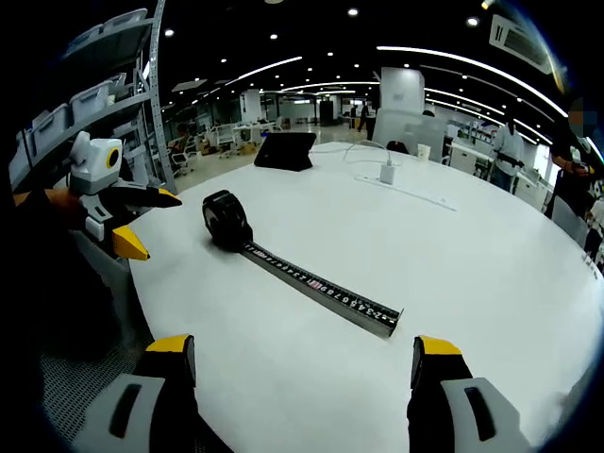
**Question:** How much distance separates the camera from the blade seen at <321, 288> in cm? No need to be exact. Digits only.
**Answer:** 23

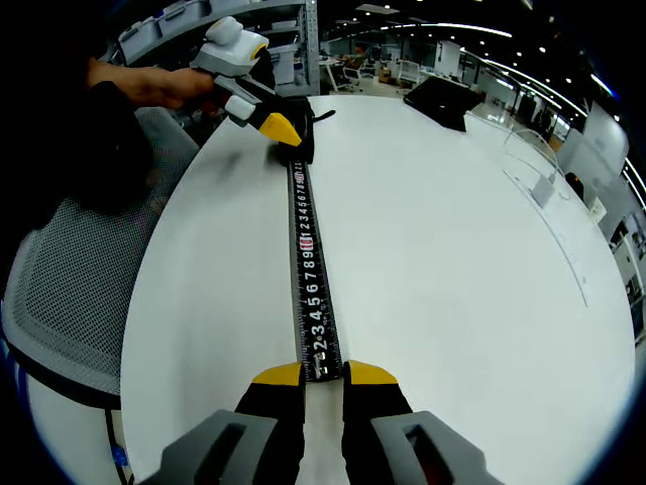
**Question:** How much distance separates the camera from the case seen at <306, 153> in cm? No need to be exact. Digits only.
**Answer:** 24

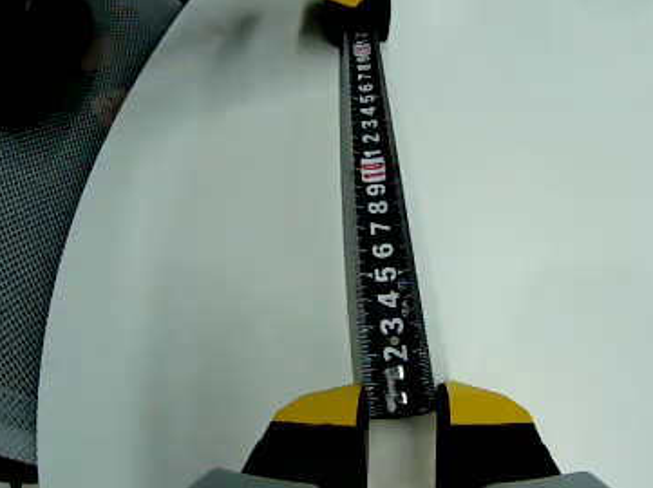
**Question:** How much distance separates the camera from the blade seen at <378, 223> in cm? No need to be exact. Digits only.
**Answer:** 15

